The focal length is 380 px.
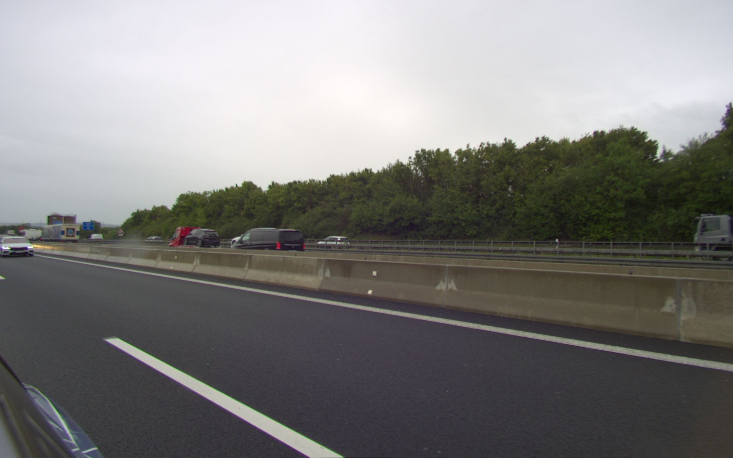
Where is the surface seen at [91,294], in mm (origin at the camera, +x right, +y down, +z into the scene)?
(-6782, 1646, 9585)

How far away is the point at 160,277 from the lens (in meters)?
13.8

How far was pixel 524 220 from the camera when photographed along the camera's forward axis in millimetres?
41567

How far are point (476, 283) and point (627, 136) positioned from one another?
140ft

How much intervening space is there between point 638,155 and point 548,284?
37220 millimetres

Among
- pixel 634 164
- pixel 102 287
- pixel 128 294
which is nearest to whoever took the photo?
pixel 128 294

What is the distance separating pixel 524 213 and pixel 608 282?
38338 millimetres

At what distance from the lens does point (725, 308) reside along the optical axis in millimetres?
4843

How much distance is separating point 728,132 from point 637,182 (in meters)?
7.78

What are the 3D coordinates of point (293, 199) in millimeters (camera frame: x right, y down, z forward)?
(-12927, -5347, 72834)

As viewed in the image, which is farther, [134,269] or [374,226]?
[374,226]

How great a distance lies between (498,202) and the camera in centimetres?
4542

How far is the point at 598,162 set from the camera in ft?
123

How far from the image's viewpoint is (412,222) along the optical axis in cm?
4986

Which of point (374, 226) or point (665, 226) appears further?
point (374, 226)

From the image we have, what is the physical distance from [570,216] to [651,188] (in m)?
7.73

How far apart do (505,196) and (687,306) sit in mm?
41884

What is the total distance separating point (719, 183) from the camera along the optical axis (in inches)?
1231

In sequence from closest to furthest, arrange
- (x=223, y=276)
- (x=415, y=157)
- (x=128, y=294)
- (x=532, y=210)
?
(x=128, y=294) < (x=223, y=276) < (x=532, y=210) < (x=415, y=157)

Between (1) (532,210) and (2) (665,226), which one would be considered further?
(1) (532,210)

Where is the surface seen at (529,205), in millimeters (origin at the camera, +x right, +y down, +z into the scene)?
(18154, -2267, 41009)

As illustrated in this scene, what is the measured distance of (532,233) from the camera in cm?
4119

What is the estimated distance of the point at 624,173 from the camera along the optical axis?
35233mm
